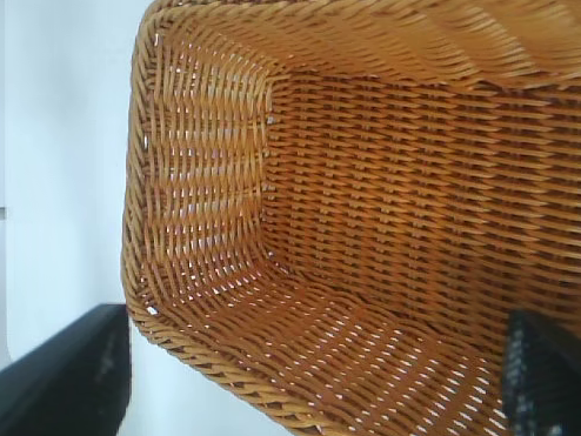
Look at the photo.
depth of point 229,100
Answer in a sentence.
It's roughly 14.1 inches from the lens.

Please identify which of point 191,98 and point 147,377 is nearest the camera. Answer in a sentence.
That would be point 191,98.

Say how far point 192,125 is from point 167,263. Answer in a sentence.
They're about 3.3 inches apart.

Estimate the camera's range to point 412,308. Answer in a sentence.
Its depth is about 12.0 inches.

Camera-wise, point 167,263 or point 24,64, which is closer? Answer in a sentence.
Pretty sure it's point 167,263.

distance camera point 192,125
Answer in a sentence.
Point 192,125 sits about 13.8 inches away.

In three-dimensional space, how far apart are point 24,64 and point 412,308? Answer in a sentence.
I'd say 19.7 inches.

